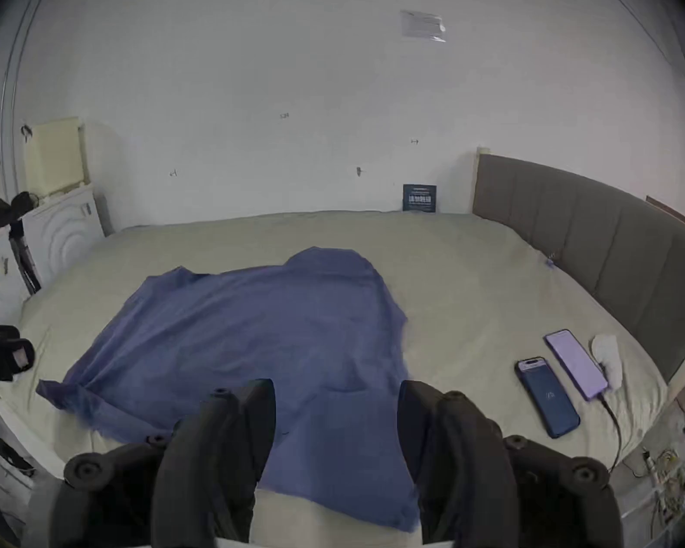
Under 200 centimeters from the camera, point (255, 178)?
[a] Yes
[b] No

[a] Yes

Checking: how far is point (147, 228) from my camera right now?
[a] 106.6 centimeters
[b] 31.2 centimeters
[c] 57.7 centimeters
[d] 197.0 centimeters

[a] 106.6 centimeters

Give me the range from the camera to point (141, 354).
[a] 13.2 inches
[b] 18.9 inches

[a] 13.2 inches

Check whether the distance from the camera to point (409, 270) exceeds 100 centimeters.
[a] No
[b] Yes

[a] No

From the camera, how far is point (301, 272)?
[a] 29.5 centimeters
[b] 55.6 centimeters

[b] 55.6 centimeters

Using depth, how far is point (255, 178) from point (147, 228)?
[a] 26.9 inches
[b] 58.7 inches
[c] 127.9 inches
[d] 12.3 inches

[a] 26.9 inches

